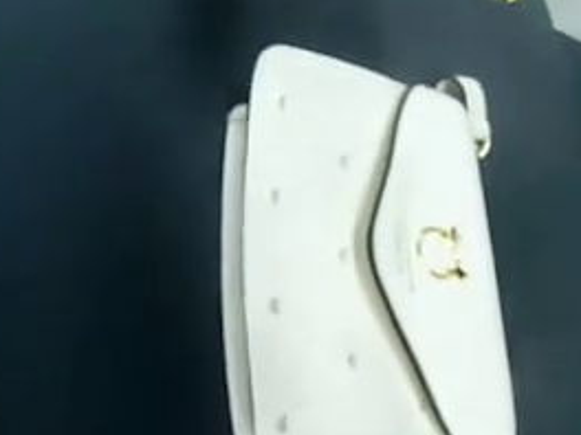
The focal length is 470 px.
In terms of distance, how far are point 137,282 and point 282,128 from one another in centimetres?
10.3

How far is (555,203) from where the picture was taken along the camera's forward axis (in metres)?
0.32

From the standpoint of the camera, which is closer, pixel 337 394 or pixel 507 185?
pixel 337 394

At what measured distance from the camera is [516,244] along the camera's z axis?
0.970 feet

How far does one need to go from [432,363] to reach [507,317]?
11.9 centimetres

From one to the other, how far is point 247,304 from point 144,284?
7.5cm

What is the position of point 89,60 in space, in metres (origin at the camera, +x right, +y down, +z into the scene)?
(-0.131, -0.100, 0.263)

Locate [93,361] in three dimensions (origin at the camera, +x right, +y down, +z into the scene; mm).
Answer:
(-101, 62, 210)

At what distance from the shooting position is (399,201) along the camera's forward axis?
0.21 m

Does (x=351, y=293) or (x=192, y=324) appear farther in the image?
(x=192, y=324)

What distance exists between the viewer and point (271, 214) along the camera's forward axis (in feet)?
0.65

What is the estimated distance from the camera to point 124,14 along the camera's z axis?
0.915ft

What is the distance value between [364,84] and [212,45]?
112 millimetres

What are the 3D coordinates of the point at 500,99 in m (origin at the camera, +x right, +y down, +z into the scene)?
(0.160, -0.100, 0.341)

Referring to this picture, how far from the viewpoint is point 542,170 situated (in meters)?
0.33

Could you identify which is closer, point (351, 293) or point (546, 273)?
point (351, 293)

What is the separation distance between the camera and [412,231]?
8.13 inches

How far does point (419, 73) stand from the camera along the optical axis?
325 millimetres

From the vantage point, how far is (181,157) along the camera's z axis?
0.26 meters

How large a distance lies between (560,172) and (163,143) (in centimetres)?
29.7

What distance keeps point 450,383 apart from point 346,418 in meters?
0.05

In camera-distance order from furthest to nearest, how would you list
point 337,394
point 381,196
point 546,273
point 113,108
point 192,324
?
point 546,273 → point 113,108 → point 192,324 → point 381,196 → point 337,394

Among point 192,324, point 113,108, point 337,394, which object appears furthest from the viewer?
point 113,108
